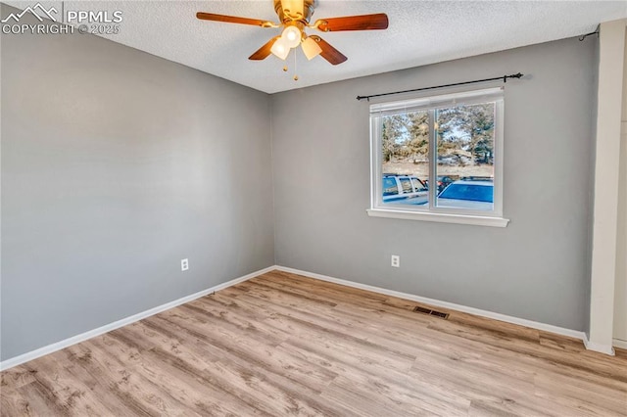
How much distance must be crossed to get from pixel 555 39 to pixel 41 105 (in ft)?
12.8

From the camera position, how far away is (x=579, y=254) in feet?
8.13

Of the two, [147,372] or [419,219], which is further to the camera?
[419,219]

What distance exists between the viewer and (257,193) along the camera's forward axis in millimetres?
4051

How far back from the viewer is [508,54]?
2639 mm

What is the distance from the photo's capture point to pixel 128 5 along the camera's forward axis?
202 cm

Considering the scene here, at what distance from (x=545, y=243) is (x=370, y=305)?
161 cm

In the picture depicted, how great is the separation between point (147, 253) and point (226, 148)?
142 centimetres

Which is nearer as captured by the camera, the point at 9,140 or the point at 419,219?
the point at 9,140

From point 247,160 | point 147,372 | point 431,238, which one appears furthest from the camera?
point 247,160

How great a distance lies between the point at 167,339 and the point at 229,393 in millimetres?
932

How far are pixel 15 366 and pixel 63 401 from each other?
670 mm

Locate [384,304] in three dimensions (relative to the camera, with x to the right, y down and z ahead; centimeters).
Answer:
(72, 97, 317)

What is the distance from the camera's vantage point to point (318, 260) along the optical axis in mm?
3967

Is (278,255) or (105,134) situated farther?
(278,255)

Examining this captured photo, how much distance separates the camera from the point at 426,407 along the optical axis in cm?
178

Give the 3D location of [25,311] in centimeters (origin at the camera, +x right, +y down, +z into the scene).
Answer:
(-204, 73, 223)

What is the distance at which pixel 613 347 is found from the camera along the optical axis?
92.7 inches

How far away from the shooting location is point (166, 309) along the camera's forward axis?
3086 mm

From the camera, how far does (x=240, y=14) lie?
211cm

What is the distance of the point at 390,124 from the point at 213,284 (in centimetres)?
265

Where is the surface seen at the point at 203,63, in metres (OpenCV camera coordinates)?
(-1.07, -1.42, 3.05)

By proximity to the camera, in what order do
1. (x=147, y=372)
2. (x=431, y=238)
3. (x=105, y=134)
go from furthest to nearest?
(x=431, y=238), (x=105, y=134), (x=147, y=372)
